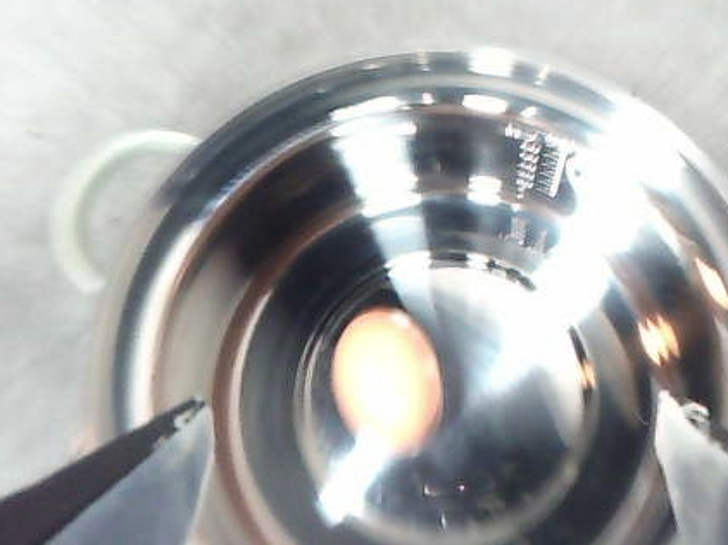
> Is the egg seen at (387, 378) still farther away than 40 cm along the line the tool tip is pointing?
no
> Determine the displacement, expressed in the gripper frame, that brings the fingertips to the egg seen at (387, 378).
It's 2.8 cm to the left, 9.6 cm down and 19.6 cm forward.
